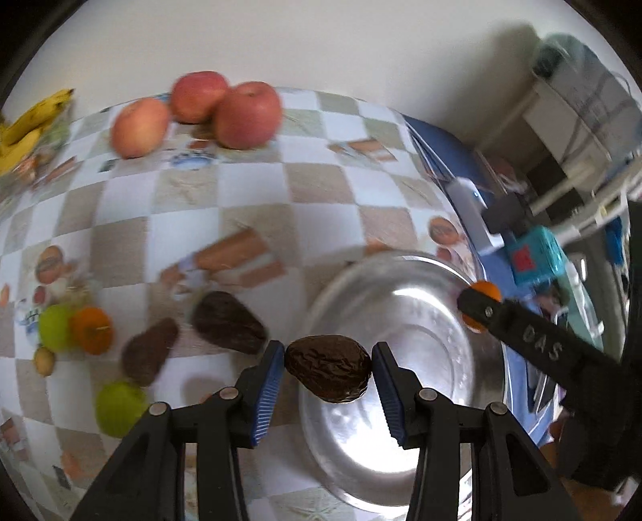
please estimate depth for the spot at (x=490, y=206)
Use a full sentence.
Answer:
The estimated depth of the spot at (x=490, y=206) from the camera is 0.263 m.
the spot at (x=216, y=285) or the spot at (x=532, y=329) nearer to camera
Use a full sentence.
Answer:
In this photo, of the spot at (x=216, y=285) and the spot at (x=532, y=329), the one closer to the camera is the spot at (x=532, y=329).
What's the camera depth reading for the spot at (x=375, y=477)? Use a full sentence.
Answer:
Looking through the camera, the spot at (x=375, y=477) is about 0.156 m away.
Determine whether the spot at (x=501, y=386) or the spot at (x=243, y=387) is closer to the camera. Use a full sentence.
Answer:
The nearer to the camera, of the spot at (x=501, y=386) and the spot at (x=243, y=387), is the spot at (x=243, y=387).
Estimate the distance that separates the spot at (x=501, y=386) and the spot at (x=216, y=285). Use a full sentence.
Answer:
The segment joining the spot at (x=501, y=386) and the spot at (x=216, y=285) has a length of 0.293 m.
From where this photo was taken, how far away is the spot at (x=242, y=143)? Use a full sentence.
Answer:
The estimated depth of the spot at (x=242, y=143) from the camera is 0.213 m.
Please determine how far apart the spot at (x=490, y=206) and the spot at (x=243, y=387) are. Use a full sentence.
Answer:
The estimated distance from the spot at (x=243, y=387) to the spot at (x=490, y=206) is 0.339 m.
